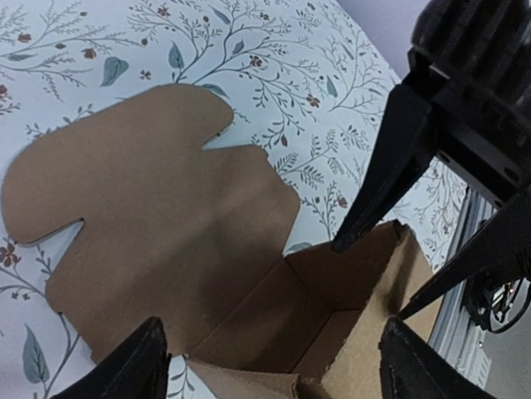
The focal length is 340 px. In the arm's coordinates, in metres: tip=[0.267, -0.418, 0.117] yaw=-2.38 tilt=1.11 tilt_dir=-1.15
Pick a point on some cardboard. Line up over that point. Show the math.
Cardboard: pixel (181, 238)
Where the gripper would land: (162, 341)
Gap right in the picture ≈ 0.005 m
Gap up in the picture ≈ 0.067 m
Picture right, in the arm's axes = (cos(yaw), sin(yaw)) = (cos(-2.38), sin(-2.38)) = (-0.724, -0.690)
Picture up, in the arm's axes = (-sin(yaw), cos(yaw)) = (0.690, -0.724)
Move = gap right · picture right + gap up · picture up = 0.005 · (-0.724, -0.690) + 0.067 · (0.690, -0.724) = (0.043, -0.052) m
New position = tip + move = (0.267, -0.418) + (0.043, -0.052) = (0.310, -0.470) m
Distance to move = √(0.043² + (-0.052)²) = 0.067 m
Lined up already (within 0.02 m)? 0.067 ≥ 0.02, so no
